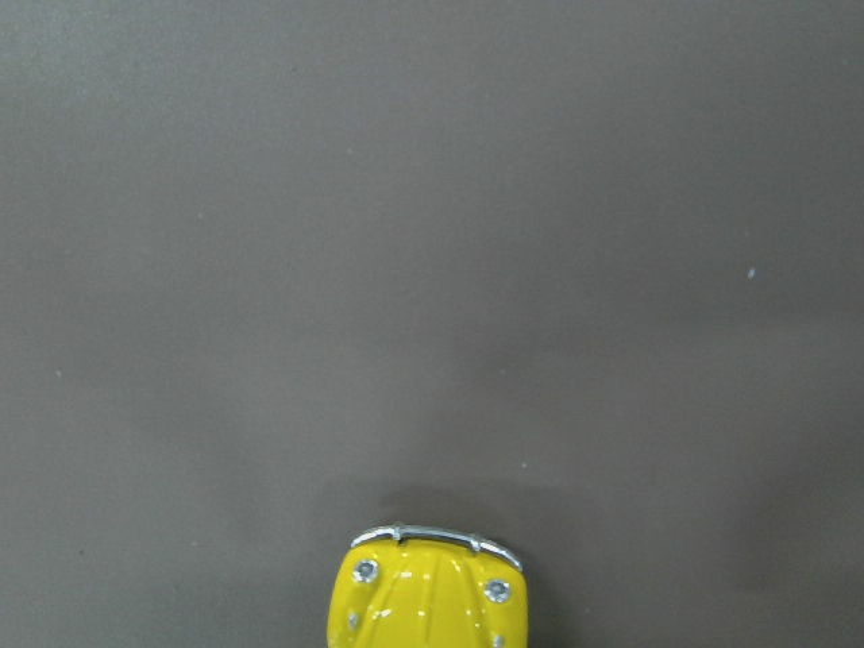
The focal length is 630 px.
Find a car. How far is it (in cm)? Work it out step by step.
Location: (415, 586)
Opposite edges: (335, 585), (525, 585)
Apparent size = 525 - 335 = 190 px
Real size ~ 4.6 cm
Depth = focal length * real size / apparent size = 630 * 4.6 / 190 = 15.3 cm
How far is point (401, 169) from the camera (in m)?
0.158
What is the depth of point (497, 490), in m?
0.162
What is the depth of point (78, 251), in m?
0.168
